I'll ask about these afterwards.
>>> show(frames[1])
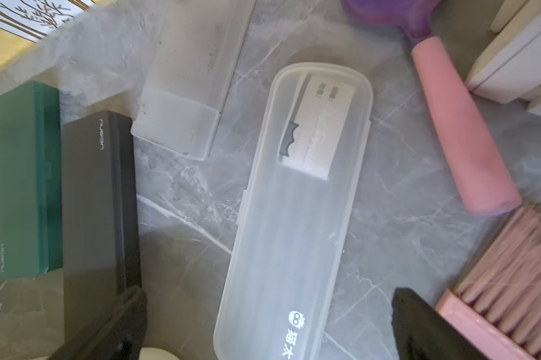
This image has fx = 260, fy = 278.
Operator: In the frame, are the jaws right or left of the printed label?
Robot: left
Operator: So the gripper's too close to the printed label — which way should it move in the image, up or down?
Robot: down
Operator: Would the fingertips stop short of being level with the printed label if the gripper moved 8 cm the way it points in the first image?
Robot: Yes.
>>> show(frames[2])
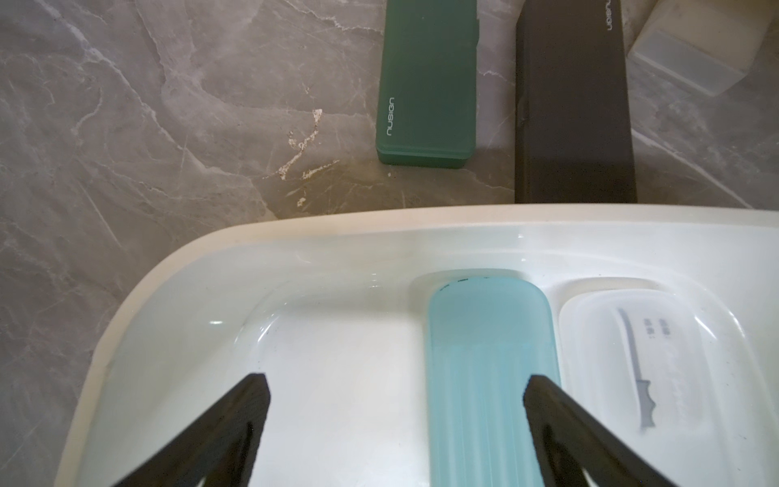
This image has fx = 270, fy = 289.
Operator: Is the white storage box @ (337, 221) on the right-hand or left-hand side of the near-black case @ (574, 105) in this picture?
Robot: left
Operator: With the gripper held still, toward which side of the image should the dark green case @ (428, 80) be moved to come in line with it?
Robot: left
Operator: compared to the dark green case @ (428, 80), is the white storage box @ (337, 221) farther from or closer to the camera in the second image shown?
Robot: closer
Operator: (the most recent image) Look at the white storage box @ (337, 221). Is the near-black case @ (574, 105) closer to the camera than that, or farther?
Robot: farther
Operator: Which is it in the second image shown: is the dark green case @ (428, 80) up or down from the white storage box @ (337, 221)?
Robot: up
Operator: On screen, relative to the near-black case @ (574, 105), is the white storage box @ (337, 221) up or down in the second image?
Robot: down
